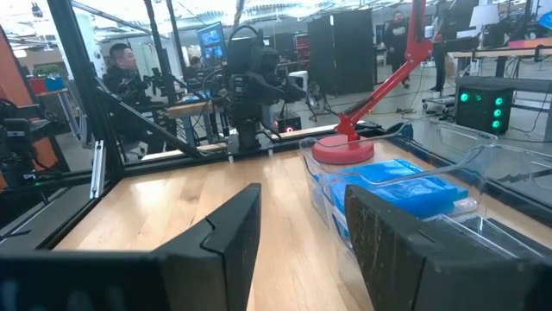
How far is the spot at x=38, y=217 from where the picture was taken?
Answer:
56.7 centimeters.
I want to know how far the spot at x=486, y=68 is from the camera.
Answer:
349.1 centimeters.
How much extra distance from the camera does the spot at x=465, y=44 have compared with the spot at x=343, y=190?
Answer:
292.3 centimeters.
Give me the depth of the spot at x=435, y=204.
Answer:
39.3 centimeters.
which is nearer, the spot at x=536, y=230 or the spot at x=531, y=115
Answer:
The spot at x=536, y=230.
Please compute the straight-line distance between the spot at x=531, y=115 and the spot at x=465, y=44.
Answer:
109.1 centimeters.
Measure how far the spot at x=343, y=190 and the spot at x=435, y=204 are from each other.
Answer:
13.0 centimeters.
